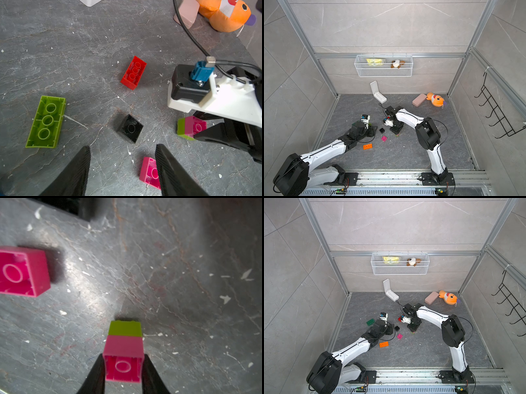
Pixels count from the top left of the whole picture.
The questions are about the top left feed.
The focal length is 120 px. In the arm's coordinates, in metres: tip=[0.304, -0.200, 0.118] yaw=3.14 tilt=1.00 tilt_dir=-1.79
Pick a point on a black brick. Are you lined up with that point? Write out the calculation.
Black brick: at (130, 128)
Going straight down, the gripper lands at: (102, 153)
Offset right in the picture: about 0.041 m
Offset up in the picture: about 0.034 m
Picture right, in the arm's axes = (cos(yaw), sin(yaw)) = (cos(3.14), sin(3.14)) = (-1.000, 0.002)
Picture up, in the arm's axes = (-sin(yaw), cos(yaw)) = (-0.002, -1.000)
Move = offset right * picture right + offset up * picture up = 0.041 * (-1.000, 0.002) + 0.034 * (-0.002, -1.000) = (-0.041, -0.034) m
New position = tip + move = (0.304, -0.200) + (-0.041, -0.034) = (0.263, -0.234) m
Distance to move = sqrt((-0.041)^2 + (-0.034)^2) = 0.053 m
Lined up (within 0.02 m)? 0.053 >= 0.02, so no
